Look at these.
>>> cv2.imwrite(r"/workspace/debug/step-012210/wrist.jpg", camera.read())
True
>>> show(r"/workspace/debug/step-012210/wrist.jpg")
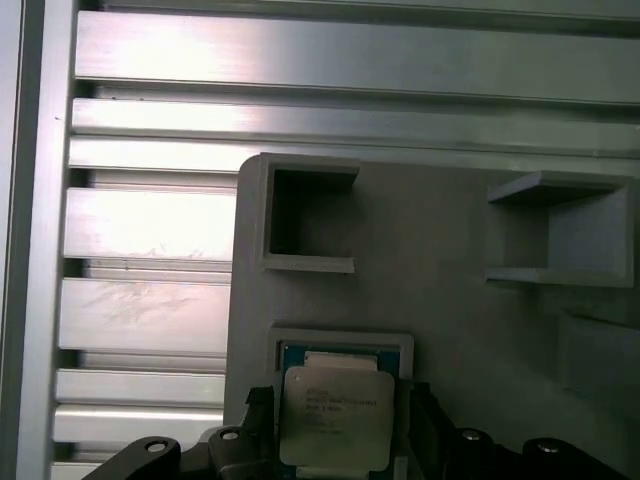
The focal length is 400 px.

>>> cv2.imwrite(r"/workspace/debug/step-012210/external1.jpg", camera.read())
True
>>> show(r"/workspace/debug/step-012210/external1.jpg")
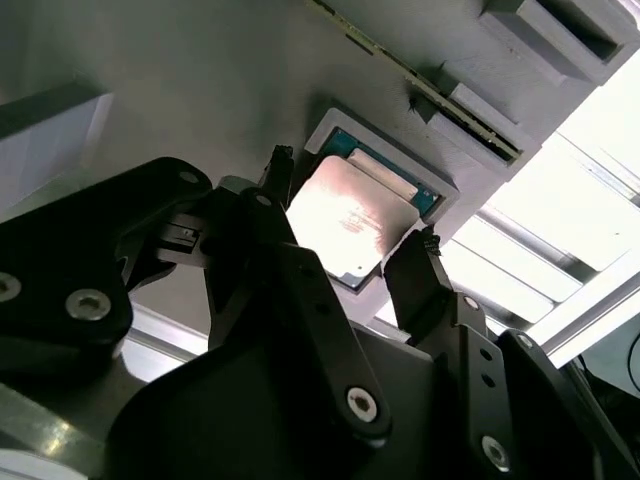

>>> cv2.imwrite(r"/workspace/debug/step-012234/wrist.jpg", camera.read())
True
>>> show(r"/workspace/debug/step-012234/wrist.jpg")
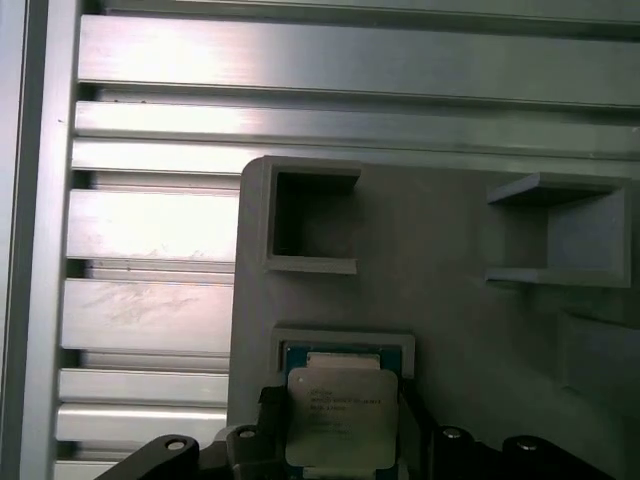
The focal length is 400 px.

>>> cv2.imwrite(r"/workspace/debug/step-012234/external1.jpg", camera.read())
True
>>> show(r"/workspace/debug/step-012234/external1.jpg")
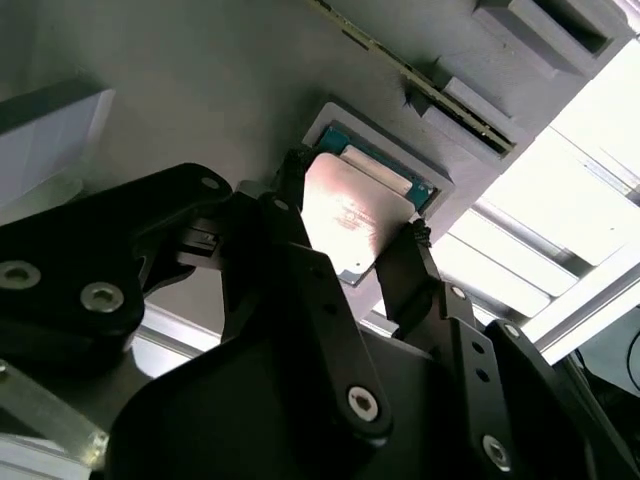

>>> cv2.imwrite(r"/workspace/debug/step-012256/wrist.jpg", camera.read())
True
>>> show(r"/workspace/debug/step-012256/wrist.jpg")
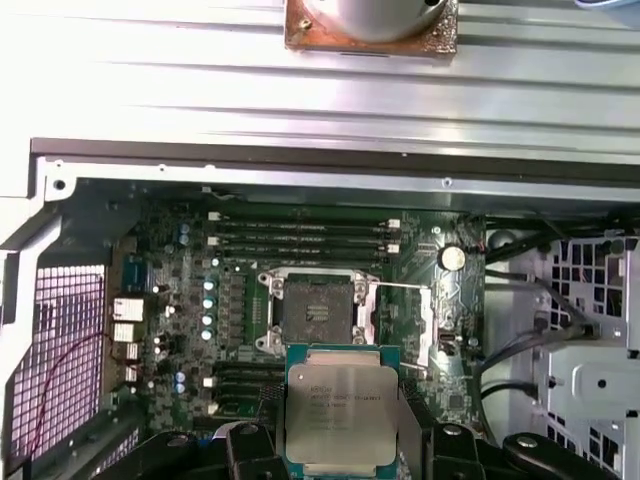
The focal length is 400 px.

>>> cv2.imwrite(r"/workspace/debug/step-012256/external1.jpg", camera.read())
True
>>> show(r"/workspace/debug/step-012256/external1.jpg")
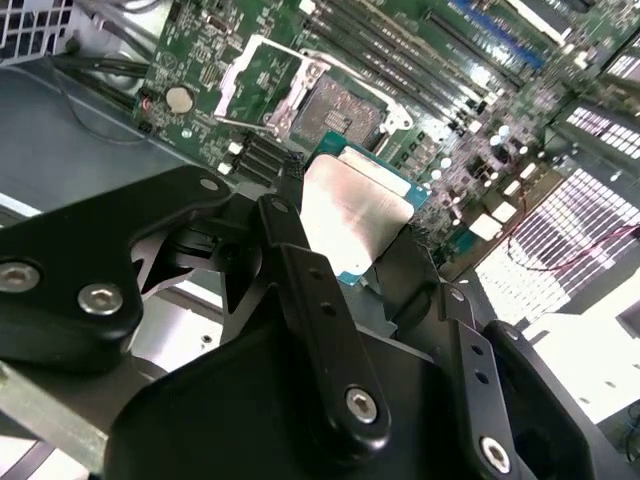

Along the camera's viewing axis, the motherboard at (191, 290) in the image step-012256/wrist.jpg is 0.337m out.
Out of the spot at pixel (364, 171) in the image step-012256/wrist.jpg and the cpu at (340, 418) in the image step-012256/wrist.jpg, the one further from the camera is the spot at pixel (364, 171) in the image step-012256/wrist.jpg.
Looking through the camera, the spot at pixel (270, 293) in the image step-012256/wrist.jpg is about 0.334m away.
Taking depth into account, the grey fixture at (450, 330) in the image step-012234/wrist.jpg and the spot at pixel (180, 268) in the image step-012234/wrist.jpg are 0.121m apart.
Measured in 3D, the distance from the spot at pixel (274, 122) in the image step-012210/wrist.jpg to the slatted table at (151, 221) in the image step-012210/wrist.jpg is 0.070m.
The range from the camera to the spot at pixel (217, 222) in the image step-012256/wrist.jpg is 0.328m.
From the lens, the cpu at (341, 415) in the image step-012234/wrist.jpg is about 0.149m away.
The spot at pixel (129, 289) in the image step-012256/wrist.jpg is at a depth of 0.324m.
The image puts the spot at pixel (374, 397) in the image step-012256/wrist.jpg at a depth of 0.151m.
